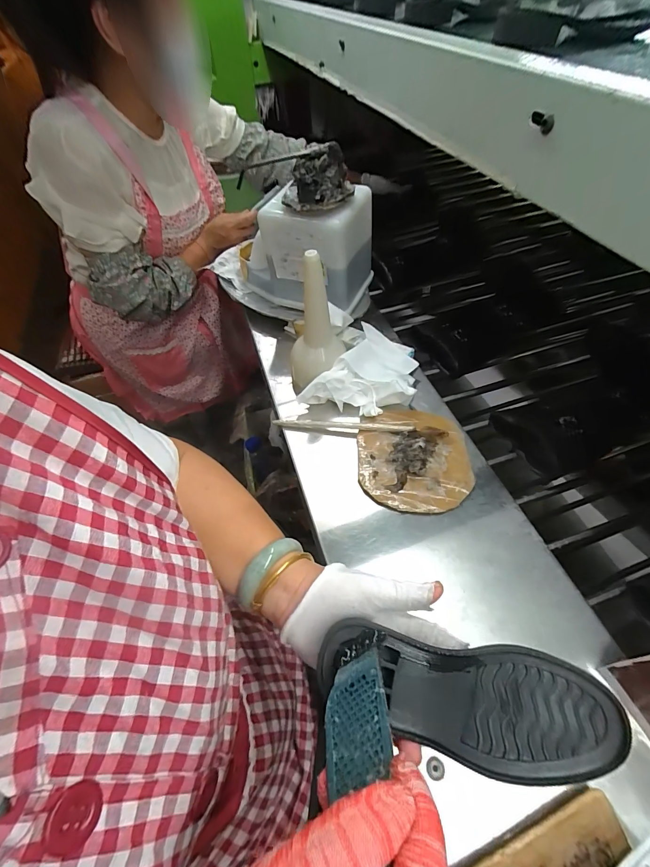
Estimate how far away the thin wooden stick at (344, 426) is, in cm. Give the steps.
Opposite edges: (274, 425), (415, 425)
Actual size ≈ 19.6 cm
Size in the image = 415 - 274 = 141 px
Focal length ≈ 350 px
Depth = focal length * actual size / size in the image = 350 * 19.6 / 141 = 48.7 cm
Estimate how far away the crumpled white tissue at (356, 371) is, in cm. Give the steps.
Opposite edges: (370, 324), (300, 402)
Actual size ≈ 16.0 cm
Size in the image = sqrt((370 - 300)^2 + (402 - 324)^2) = 105 px
Depth = focal length * actual size / size in the image = 350 * 16.0 / 105 = 53.3 cm
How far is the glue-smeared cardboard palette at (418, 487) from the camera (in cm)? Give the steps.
Opposite edges: (358, 463), (471, 463)
Actual size ≈ 14.9 cm
Size in the image = 471 - 358 = 113 px
Depth = focal length * actual size / size in the image = 350 * 14.9 / 113 = 46.2 cm
